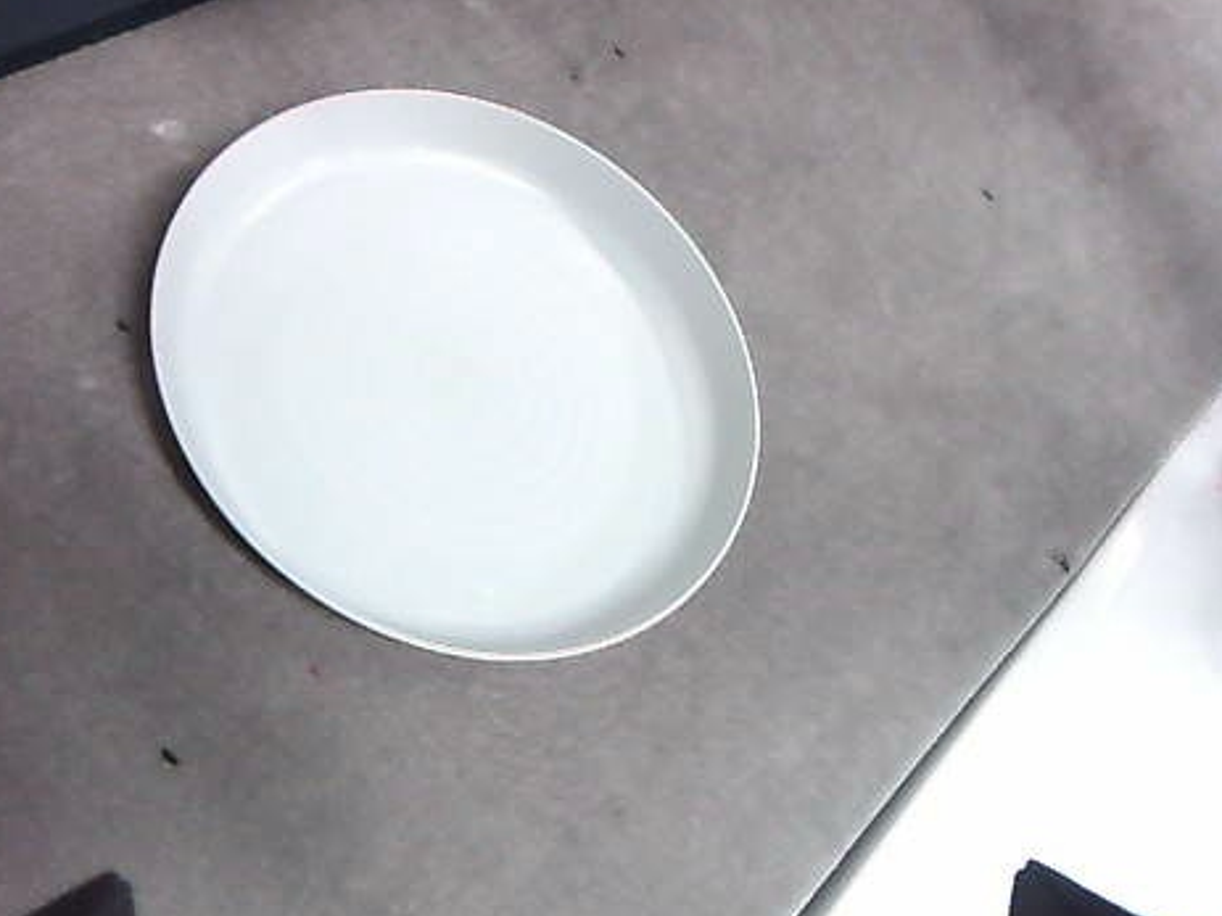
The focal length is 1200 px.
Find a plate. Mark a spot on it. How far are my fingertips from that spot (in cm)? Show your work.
Where the fingertips would meet: at (586, 899), depth ≈ 12.3 cm
Plate: at (703, 413), depth ≈ 39.8 cm
Ahead = object depth − fingertip depth = 39.8 − 12.3 = 27.5 cm
Right of the fingertips ≈ 4.1 cm
Down from the fingertips ≈ -9.6 cm
Distance = √(ahead² + right² + down²) = √(27.5² + 4.1² + (-9.6)²) = 29.4 cm
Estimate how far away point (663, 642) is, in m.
0.372
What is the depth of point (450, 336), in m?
0.372
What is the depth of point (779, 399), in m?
0.422
